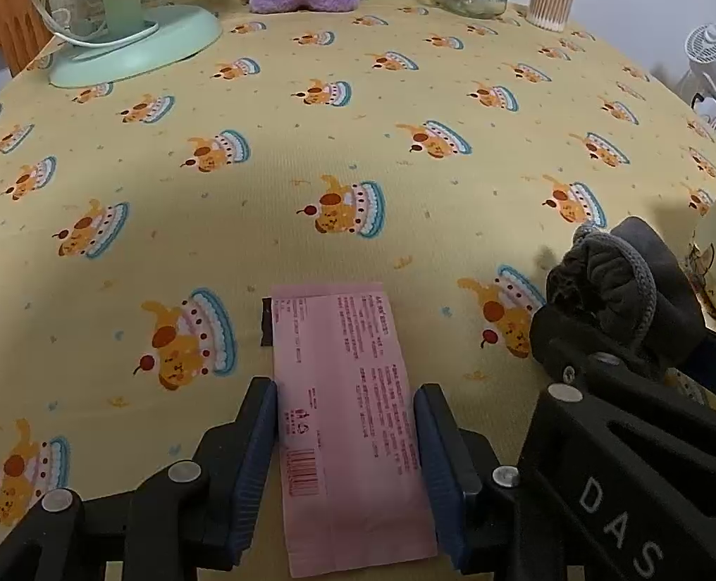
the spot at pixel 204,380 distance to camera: 13.0 centimetres
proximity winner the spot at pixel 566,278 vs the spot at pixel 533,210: The spot at pixel 566,278
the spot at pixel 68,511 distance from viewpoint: 5.9 centimetres
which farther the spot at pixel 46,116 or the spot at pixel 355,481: The spot at pixel 46,116
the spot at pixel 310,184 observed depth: 19.3 centimetres
